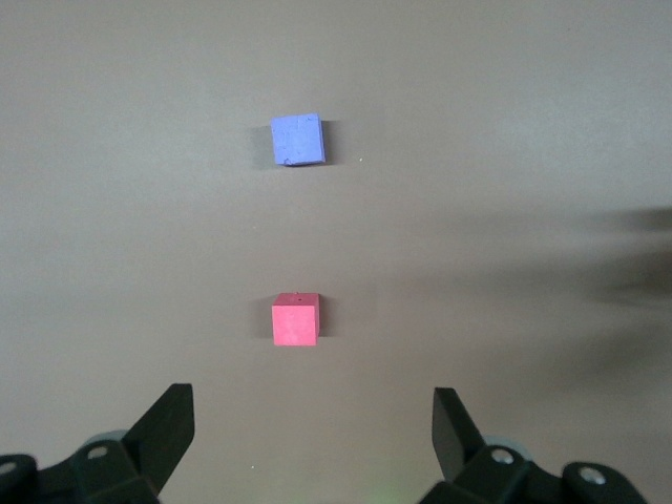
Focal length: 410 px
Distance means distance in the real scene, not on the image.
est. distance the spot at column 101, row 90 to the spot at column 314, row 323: 446 millimeters.
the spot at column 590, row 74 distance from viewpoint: 543 millimeters.
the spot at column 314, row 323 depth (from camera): 566 millimeters.
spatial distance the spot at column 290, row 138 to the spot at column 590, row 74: 413 millimeters.
